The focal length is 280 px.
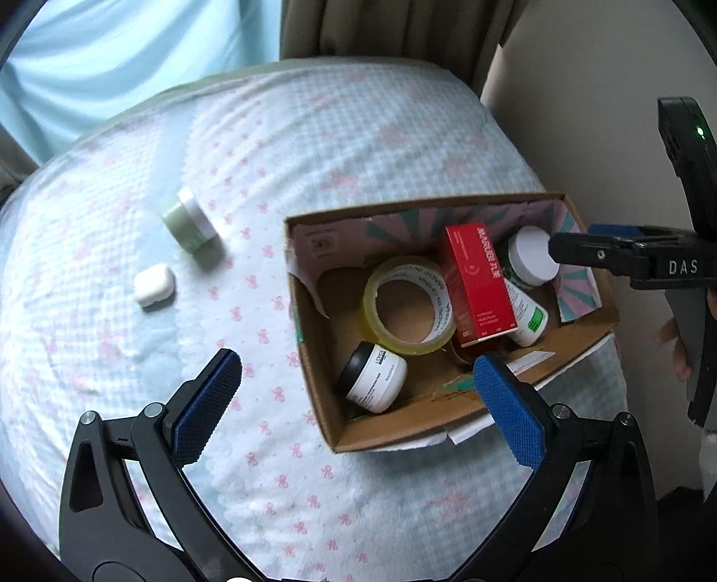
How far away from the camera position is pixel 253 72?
1.519 ft

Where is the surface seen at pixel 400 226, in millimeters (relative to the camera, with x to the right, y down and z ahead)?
(38, -46, 254)

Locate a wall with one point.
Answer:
[583, 112]

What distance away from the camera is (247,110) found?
0.401 meters

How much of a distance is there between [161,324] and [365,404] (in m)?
0.243

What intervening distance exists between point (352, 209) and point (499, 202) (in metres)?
0.158

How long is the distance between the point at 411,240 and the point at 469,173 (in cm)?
20.2

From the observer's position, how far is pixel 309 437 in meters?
0.235

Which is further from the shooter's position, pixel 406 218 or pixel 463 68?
pixel 463 68

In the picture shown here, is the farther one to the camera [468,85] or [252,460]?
[468,85]

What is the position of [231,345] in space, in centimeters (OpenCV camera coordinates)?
(-13.4, 7.3, 26.2)

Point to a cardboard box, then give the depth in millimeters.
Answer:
(403,421), 185 millimeters

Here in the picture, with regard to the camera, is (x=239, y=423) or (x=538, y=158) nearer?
(x=239, y=423)

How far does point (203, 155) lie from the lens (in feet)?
1.161

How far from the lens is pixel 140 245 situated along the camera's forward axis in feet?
0.943

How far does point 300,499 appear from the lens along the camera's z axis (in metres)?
0.206

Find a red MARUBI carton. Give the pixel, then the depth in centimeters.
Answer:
[477,287], 23.0 centimeters

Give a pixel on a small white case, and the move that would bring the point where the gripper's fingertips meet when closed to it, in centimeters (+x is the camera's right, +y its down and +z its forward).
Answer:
(155, 284), offset (-24.0, -2.5, 13.1)

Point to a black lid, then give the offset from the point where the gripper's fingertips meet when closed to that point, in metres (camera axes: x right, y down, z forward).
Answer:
(354, 368), offset (-0.004, 0.040, 0.088)

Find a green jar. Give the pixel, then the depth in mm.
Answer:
[191, 224], 256 mm

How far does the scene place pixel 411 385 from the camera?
0.847 feet

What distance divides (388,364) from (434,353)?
74 millimetres

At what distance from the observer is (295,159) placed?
0.350 m
